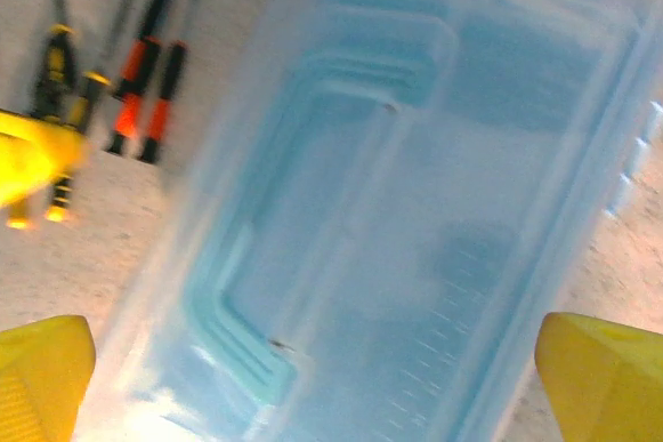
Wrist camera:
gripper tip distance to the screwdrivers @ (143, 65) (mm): 301
